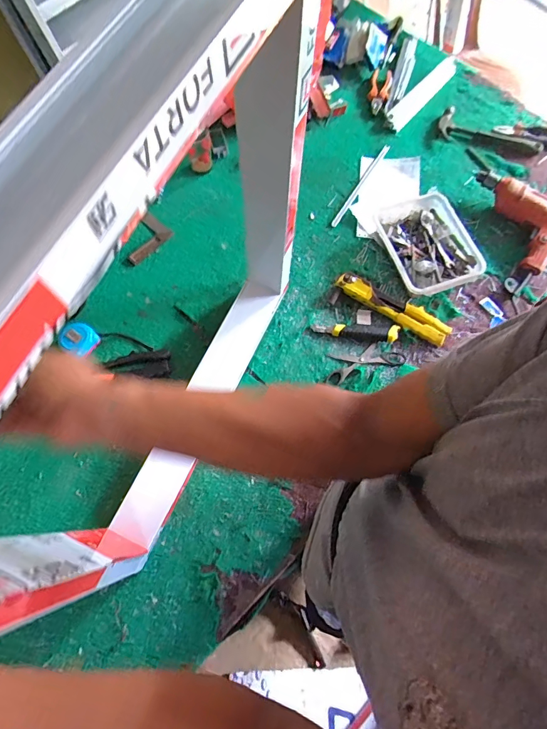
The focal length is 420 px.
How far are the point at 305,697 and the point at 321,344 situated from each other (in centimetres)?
101.0

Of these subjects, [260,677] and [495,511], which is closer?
[495,511]

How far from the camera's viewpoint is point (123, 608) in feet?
2.199

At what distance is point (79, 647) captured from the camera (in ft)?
2.138

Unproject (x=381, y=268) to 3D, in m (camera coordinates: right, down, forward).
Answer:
(0.235, -0.208, 0.908)

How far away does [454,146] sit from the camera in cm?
104.5

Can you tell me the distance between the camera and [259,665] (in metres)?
1.158

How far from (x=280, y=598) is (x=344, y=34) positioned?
1.606 m

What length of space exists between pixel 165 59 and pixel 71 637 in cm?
83.7

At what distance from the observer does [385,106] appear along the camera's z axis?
1.096 m

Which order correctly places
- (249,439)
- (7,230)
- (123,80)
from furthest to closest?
(7,230)
(123,80)
(249,439)

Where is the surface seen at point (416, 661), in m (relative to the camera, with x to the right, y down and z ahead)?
(0.077, 0.159, 0.218)

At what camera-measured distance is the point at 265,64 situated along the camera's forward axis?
0.414 metres

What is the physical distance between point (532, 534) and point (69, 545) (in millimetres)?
494

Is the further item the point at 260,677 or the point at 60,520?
the point at 260,677

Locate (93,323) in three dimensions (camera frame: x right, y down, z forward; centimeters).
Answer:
(-36.1, -8.2, 84.1)

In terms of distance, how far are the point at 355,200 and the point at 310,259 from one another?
0.613ft

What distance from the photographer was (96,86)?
545 millimetres

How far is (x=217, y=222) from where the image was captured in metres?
0.965

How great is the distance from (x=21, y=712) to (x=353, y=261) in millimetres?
876

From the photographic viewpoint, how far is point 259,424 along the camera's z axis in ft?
1.171

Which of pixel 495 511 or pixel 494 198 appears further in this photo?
pixel 494 198

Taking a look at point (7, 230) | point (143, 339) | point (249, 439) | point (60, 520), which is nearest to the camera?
point (249, 439)
